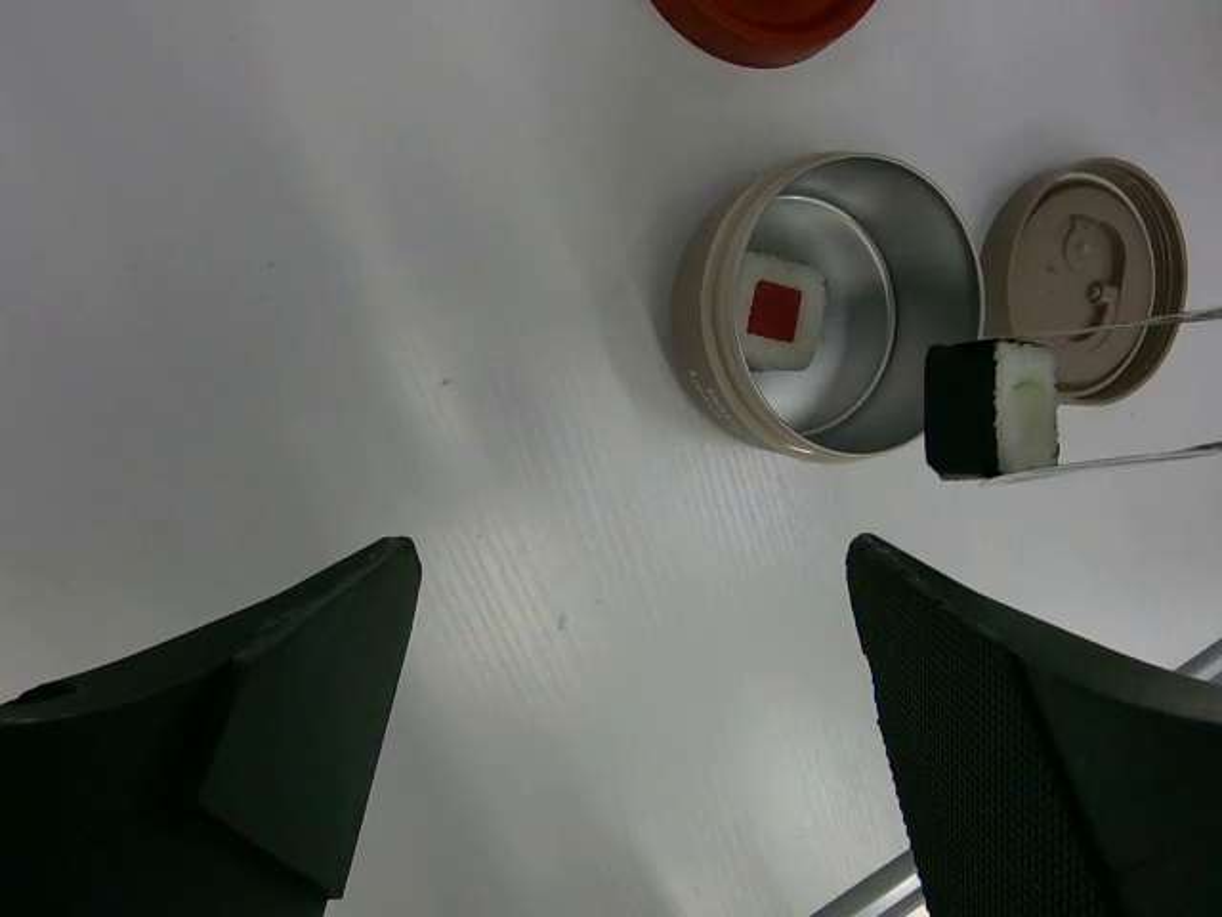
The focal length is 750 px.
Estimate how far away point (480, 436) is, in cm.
27.9
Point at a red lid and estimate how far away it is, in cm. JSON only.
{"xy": [753, 33], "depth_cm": 28.2}
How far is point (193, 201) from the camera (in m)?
0.24
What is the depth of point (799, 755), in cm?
34.3
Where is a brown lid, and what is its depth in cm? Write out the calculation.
Position in the image: (1083, 249)
Endpoints: (1083, 163), (1083, 402)
Apparent size = 402 - 163 = 239 px
True size ≈ 11.4 cm
Distance = focal length × true size / apparent size = 750 × 11.4 / 239 = 35.8 cm
